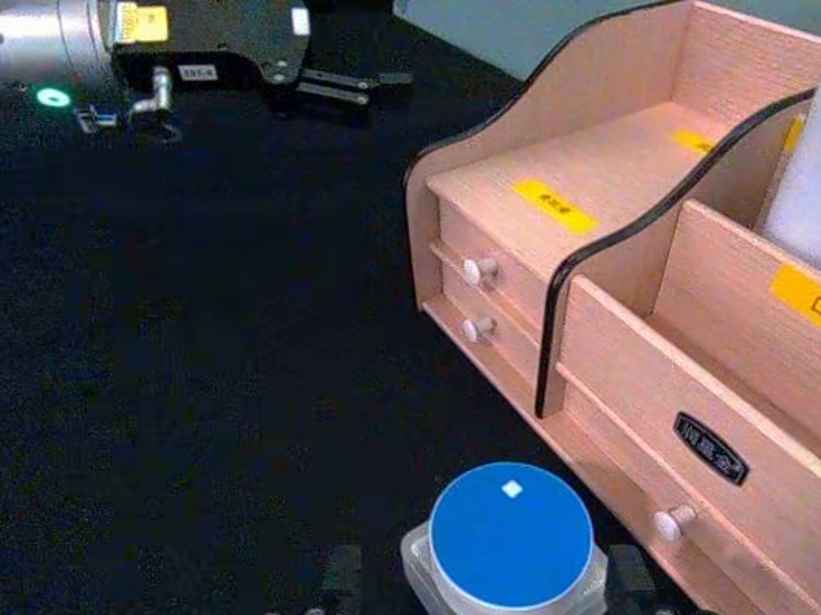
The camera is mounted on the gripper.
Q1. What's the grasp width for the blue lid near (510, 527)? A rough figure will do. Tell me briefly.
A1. I'd put it at 5 cm.

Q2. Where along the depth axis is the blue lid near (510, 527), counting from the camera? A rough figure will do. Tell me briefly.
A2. It's roughly 20 cm from the lens.

